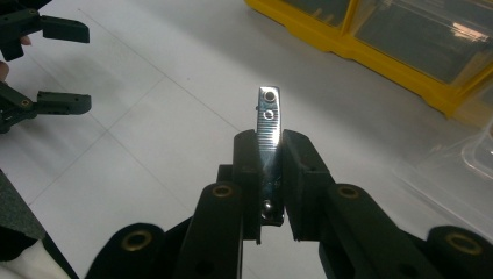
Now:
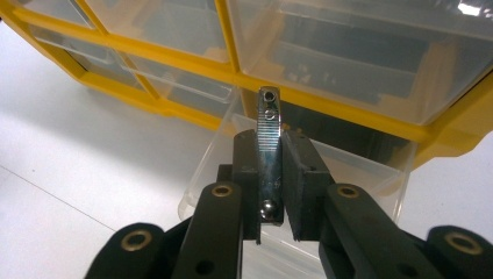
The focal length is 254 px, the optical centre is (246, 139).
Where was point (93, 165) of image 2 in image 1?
[252, 88]
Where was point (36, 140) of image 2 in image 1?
[190, 49]
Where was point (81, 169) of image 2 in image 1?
[239, 89]
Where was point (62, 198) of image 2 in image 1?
[217, 112]
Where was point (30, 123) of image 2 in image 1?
[184, 32]
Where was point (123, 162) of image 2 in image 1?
[286, 92]
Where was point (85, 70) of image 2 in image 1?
out of view
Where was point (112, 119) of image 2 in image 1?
[274, 46]
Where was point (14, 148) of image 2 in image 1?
[168, 52]
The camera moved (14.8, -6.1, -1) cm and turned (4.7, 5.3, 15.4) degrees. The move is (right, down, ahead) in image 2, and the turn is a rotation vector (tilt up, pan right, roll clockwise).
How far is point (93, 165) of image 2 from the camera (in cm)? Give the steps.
In image 1: (252, 88)
Lens distortion: small
Without the rotation = (252, 88) rotated by (-4.7, -5.3, -15.4) degrees = (218, 112)
Shift in x = 218 − 93 = 125 px
Pixels from centre = 218 − 246 = -28 px
Depth = (focal length × move right − pixels from centre × move ahead) ÷ shift = (254 × 14.8 − (-28) × (-1)) ÷ 125 = (3759.2 − 28) ÷ 125 = 3731.2 ÷ 125 = 29.8 cm
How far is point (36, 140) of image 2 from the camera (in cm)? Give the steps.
In image 1: (190, 49)
Lens distortion: small
Without the rotation = (190, 49) rotated by (-4.7, -5.3, -15.4) degrees = (147, 91)
Shift in x = 147 − 36 = 111 px
Pixels from centre = 147 − 246 = -99 px
Depth = (focal length × move right − pixels from centre × move ahead) ÷ shift = (254 × 14.8 − (-99) × (-1)) ÷ 111 = (3759.2 − 99) ÷ 111 = 3660.2 ÷ 111 = 33.0 cm
